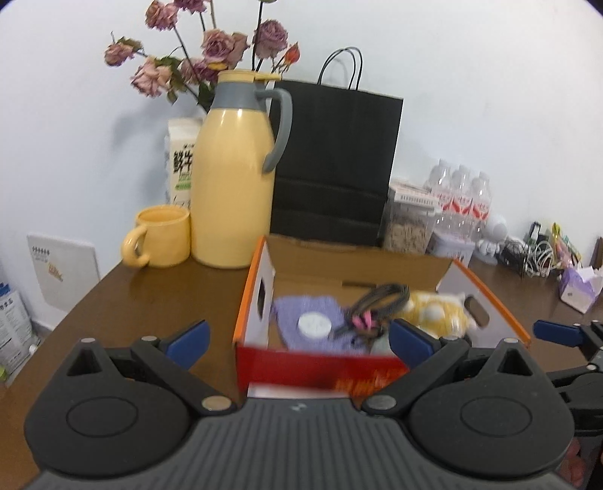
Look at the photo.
Horizontal move in the image needed to bring the white round disc to the yellow mug: left.
The horizontal direction the white round disc must move in the image to reach the yellow-white plush is right.
To reach the white round disc, the seed jar would have to move horizontally in the image, toward the left.
toward the seed jar, the camera-relative depth direction for the open cardboard box at x=320, y=368: farther
